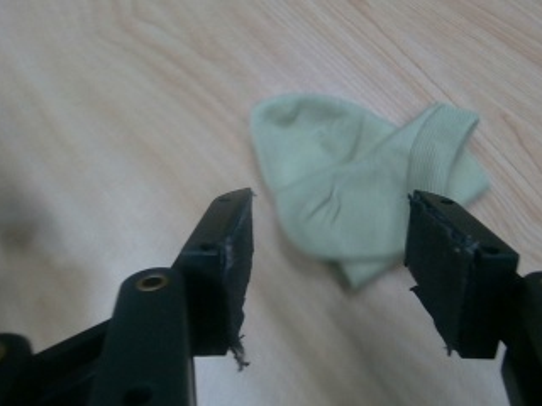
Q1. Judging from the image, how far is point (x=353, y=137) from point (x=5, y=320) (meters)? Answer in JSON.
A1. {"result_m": 0.176}

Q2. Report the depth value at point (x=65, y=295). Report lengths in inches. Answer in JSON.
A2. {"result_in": 6.6}

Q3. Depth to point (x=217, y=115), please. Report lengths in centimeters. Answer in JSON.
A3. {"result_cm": 19.5}

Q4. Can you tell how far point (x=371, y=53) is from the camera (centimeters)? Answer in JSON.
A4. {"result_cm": 20.1}

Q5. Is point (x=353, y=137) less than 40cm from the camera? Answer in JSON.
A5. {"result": true}

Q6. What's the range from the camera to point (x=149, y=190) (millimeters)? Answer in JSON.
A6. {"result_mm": 183}

